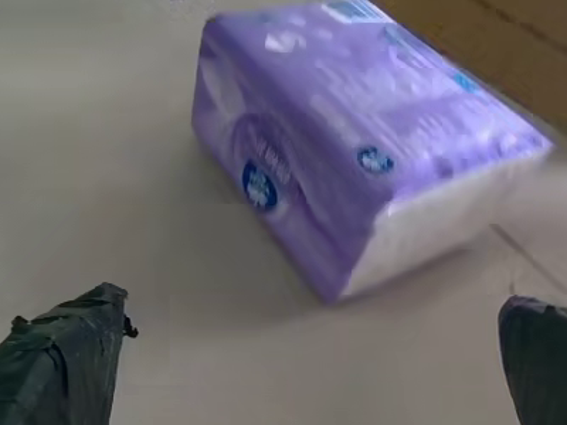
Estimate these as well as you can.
Q: How wide does the purple pack near (372, 155) measure in mm? Answer in a sentence.
A: A gripper closing on the purple pack near (372, 155) needs an opening of about 101 millimetres.
Q: I'd like the distance from the camera to the purple pack near (372, 155). Use mm. Answer in a sentence.
A: The picture puts the purple pack near (372, 155) at a depth of 187 millimetres.
